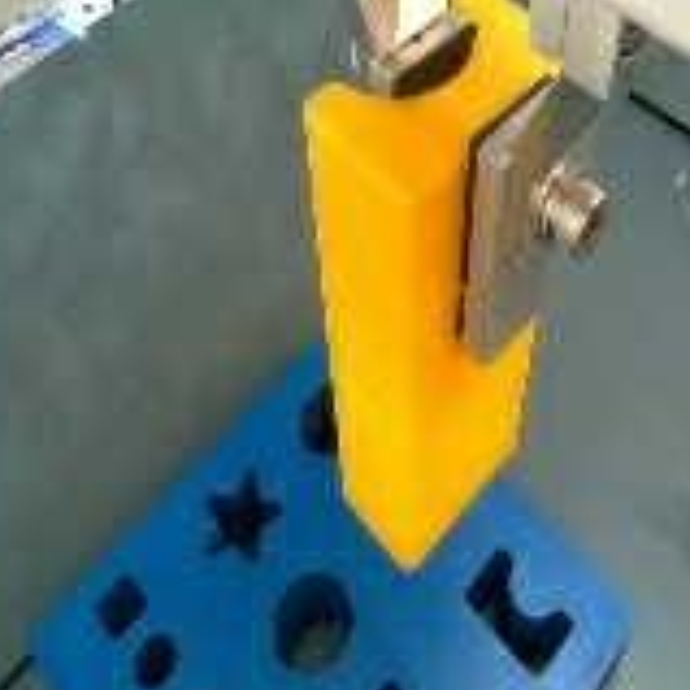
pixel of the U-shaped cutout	(522, 614)
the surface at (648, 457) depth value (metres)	0.428
